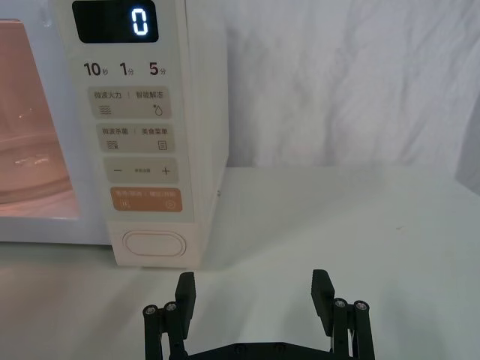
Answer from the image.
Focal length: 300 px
Question: The cream control panel at x=135, y=142 and the button at x=155, y=245: which of them is farther from the lens?
Answer: button

Question: what length is the button at x=155, y=245
In metres, please.
Answer: 0.057

